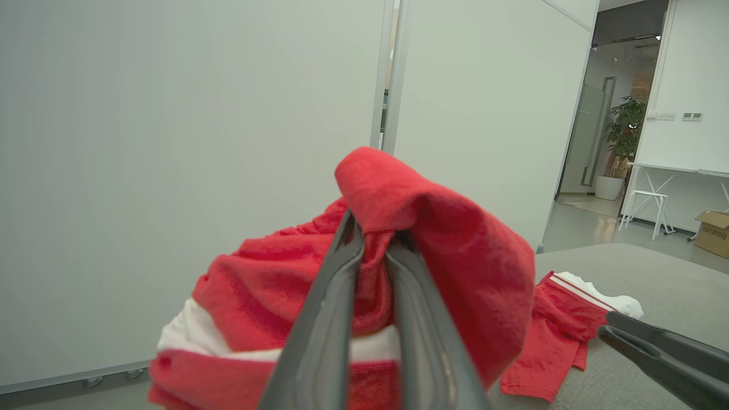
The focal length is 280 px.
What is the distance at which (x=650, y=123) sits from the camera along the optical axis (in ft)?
9.244

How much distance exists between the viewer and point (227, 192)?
646 millimetres

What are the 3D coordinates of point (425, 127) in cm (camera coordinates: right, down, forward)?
(19.0, -21.4, 88.3)

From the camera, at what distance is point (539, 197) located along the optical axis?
4.207ft

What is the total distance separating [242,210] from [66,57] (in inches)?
16.82

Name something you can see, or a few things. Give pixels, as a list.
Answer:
- red jersey (443, 250)

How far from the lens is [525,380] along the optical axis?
1.308ft

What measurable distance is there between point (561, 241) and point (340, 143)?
252.5 cm

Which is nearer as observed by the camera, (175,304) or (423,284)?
(423,284)

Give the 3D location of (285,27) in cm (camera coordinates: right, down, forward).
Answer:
(-18.2, -38.2, 62.6)

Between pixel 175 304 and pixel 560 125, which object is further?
pixel 560 125

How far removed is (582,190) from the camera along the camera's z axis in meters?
4.338

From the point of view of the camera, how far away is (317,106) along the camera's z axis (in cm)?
70.3

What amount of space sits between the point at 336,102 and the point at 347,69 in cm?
8.7

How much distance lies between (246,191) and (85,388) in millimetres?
617

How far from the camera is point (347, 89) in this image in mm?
731

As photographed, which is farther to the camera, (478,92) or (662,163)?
(662,163)

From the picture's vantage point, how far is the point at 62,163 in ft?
1.613
